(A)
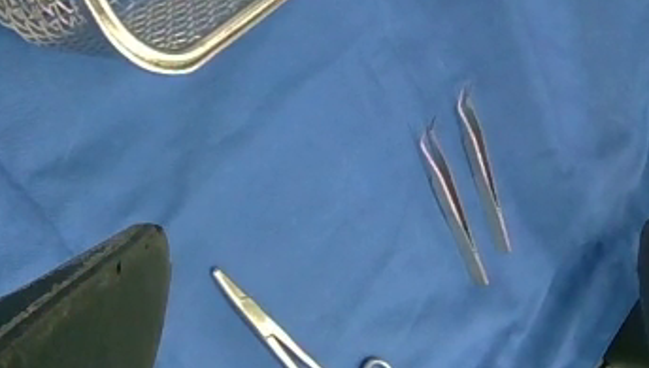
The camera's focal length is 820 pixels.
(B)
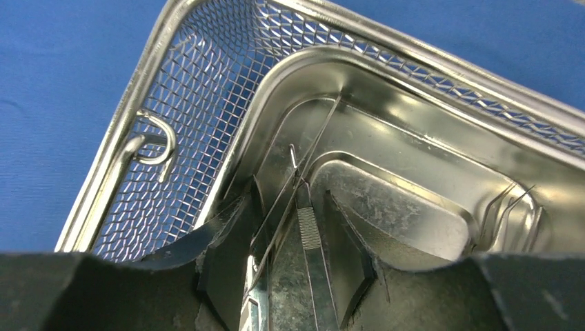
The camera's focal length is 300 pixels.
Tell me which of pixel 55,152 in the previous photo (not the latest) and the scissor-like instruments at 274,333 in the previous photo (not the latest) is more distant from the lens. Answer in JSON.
{"answer": "scissor-like instruments at 274,333 in the previous photo (not the latest)"}
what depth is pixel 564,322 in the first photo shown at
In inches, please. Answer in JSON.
{"answer_in": 21.9}
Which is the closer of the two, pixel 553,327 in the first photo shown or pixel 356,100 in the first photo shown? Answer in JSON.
{"answer": "pixel 356,100 in the first photo shown"}
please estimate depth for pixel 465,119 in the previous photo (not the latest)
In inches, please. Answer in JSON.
{"answer_in": 18.0}
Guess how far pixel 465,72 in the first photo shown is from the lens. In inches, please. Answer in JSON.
{"answer_in": 18.0}
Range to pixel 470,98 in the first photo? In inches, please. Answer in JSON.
{"answer_in": 18.2}
